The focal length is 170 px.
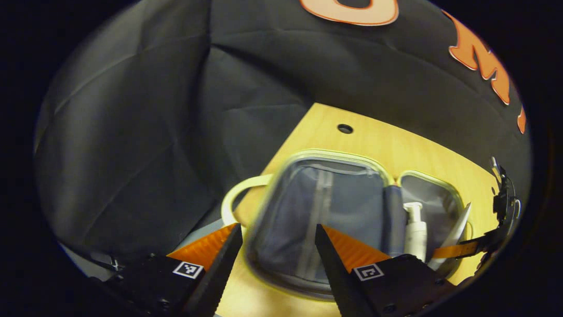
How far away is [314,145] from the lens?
1.414ft

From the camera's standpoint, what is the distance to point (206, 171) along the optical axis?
0.70 meters

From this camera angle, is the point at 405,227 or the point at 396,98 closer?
the point at 405,227

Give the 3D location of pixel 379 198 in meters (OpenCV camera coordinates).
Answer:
(0.182, 0.084, 0.259)

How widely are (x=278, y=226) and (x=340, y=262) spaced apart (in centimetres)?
16.7

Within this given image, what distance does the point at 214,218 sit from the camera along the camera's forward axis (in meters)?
0.86

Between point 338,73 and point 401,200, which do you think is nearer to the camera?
point 401,200

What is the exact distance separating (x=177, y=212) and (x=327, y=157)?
700 mm

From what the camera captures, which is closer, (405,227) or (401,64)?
(405,227)

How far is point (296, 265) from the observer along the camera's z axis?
182mm

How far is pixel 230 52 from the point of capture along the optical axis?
1.502ft

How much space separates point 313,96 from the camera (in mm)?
567

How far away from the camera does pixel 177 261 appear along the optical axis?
6.0cm

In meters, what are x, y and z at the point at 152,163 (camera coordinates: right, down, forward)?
(-0.434, 0.020, 0.428)

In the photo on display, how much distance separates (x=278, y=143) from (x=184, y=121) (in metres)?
0.41

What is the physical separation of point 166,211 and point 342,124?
802 mm

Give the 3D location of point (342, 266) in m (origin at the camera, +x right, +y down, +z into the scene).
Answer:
(0.035, 0.071, 0.071)

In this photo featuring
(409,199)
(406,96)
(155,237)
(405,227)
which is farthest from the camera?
(155,237)

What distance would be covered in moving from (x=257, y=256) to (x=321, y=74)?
1.883 ft

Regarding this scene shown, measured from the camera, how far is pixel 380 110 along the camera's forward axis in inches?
19.58

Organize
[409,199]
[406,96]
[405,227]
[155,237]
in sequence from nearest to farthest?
[405,227]
[409,199]
[406,96]
[155,237]

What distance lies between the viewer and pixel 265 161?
30.51 inches

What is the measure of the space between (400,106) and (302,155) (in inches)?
17.29
